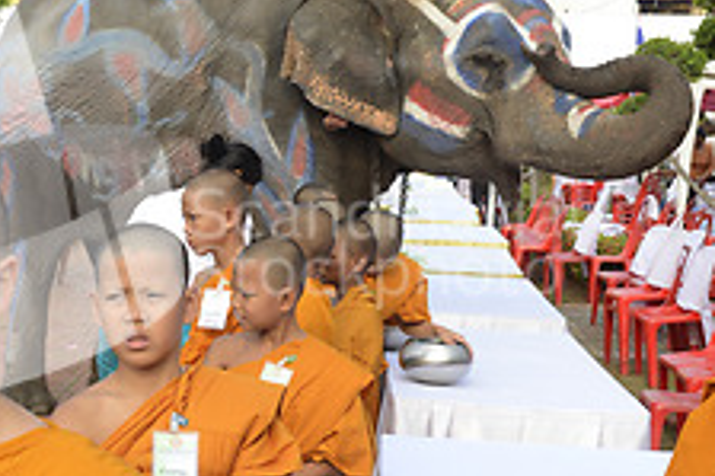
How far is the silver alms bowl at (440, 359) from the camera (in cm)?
405.9
